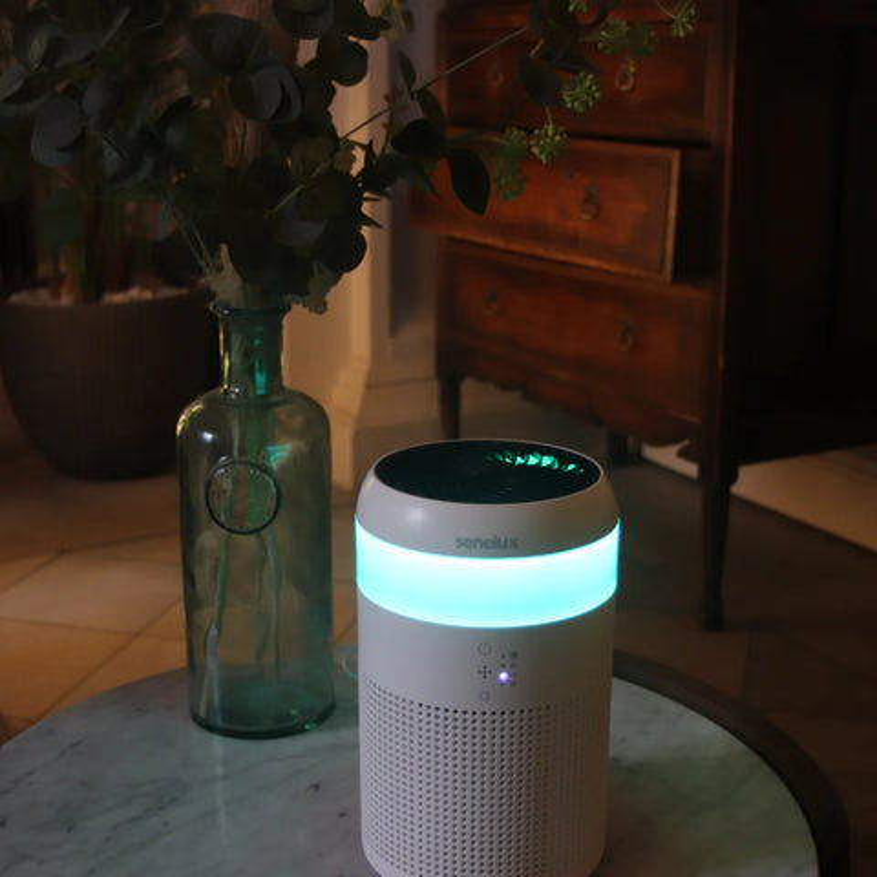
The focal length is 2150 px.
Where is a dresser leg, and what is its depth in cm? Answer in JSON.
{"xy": [713, 552], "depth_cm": 290.5}
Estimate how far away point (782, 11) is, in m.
2.690
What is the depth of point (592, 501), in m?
1.436
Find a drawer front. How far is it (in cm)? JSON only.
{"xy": [623, 83], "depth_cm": 283.9}
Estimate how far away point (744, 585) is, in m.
3.150
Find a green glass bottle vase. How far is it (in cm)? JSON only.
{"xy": [254, 541], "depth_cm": 165.8}
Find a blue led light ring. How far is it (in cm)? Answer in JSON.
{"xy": [486, 583], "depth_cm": 140.5}
